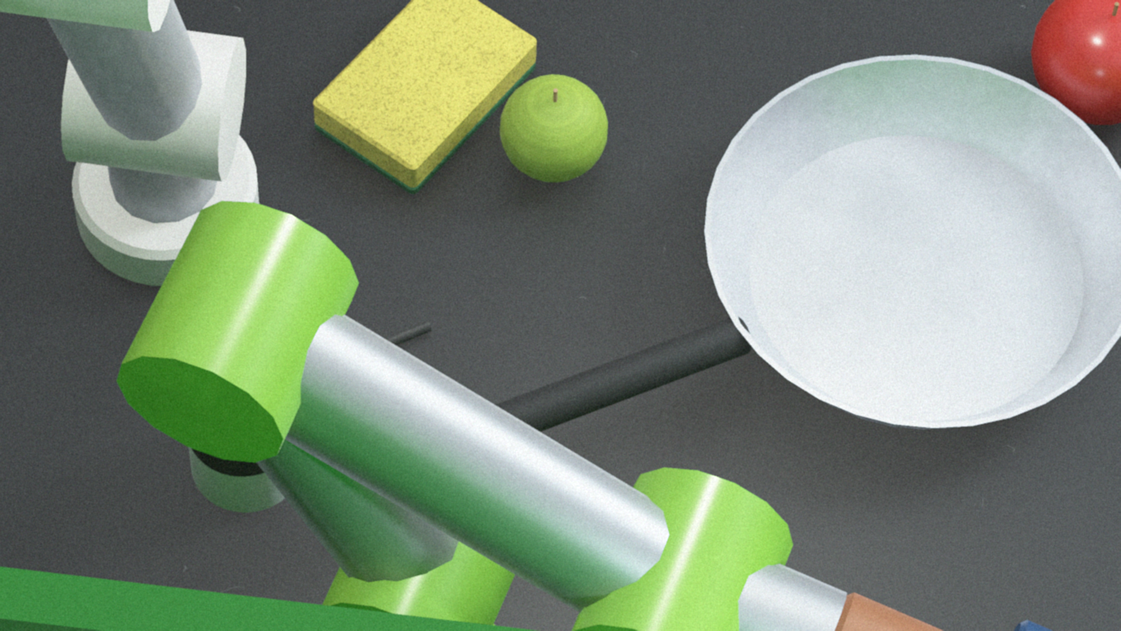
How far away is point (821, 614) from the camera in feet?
5.597

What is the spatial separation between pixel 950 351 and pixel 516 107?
27.5 centimetres

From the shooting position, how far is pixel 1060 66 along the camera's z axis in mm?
2106

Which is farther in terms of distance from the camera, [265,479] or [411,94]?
[411,94]

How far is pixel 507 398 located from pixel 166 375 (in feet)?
1.431

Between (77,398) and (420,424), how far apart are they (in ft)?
1.398

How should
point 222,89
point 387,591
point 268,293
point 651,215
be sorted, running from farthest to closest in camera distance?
point 651,215 → point 222,89 → point 387,591 → point 268,293

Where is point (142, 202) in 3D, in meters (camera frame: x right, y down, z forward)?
(-0.227, -0.061, 2.046)

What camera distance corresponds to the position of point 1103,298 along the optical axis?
6.786ft

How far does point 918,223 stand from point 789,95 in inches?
4.00

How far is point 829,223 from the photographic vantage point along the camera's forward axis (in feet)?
6.922

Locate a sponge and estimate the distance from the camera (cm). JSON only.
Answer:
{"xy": [424, 87], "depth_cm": 212.0}

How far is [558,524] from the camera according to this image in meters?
1.686

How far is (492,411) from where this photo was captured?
1.692 m

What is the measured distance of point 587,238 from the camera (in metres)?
2.105

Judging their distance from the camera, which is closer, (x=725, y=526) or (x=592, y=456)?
(x=725, y=526)

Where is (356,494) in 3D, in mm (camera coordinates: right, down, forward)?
(-93, 82, 1720)

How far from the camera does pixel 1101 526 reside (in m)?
2.020
